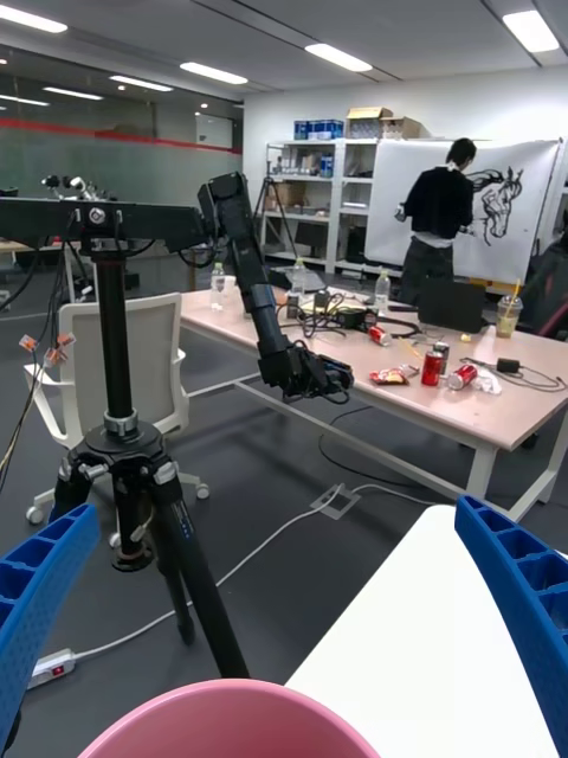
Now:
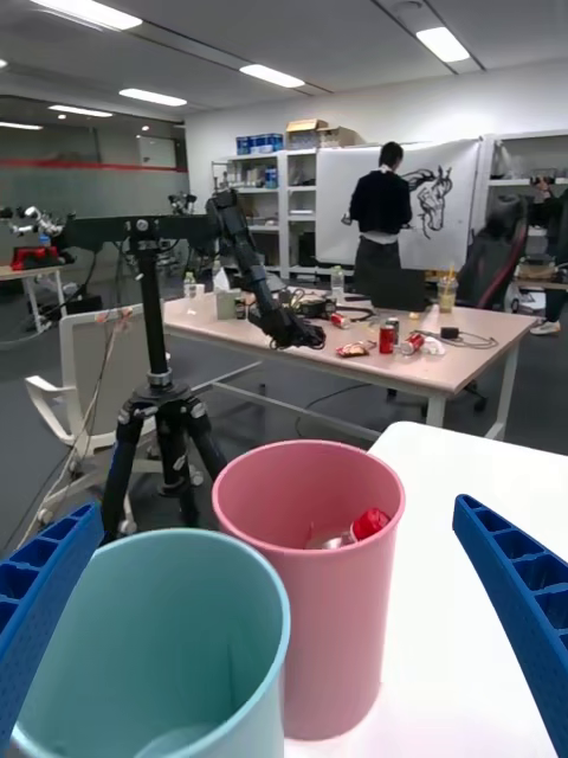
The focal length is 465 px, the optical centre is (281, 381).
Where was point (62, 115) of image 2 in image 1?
[121, 86]
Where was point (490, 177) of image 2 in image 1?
[565, 183]
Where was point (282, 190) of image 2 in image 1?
[336, 180]
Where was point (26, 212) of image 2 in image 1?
[72, 182]
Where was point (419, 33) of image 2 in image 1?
[506, 17]
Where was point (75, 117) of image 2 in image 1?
[134, 90]
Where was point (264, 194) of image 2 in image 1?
[317, 183]
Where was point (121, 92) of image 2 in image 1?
[182, 66]
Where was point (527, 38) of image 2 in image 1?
out of view
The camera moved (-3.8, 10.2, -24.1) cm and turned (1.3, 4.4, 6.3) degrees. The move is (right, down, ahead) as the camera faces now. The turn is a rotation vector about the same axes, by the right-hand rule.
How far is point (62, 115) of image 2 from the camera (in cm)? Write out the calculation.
Same point in image 1: (121, 86)
Lens distortion: small
Corrected for the turn = (121, 86) rotated by (-1.3, -4.4, -6.3) degrees = (51, 113)
Shift in x = 51 - 62 = -11 px
Pixels from centre = 51 - 281 = -230 px
Depth = (focal length * move right - pixels from centre * move ahead) / shift = (465 * (-3.8) - (-230) * (-24.1)) / (-11) = (-1767 - 5543) / (-11) = -7310 / (-11) = 664.5 cm
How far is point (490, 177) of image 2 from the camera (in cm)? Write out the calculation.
Same point in image 1: (565, 183)
Lens distortion: small
Corrected for the turn = (565, 183) rotated by (-1.3, -4.4, -6.3) degrees = (494, 177)
Shift in x = 494 - 490 = 4 px, too small to triangulate
Depth: about 574.6 cm
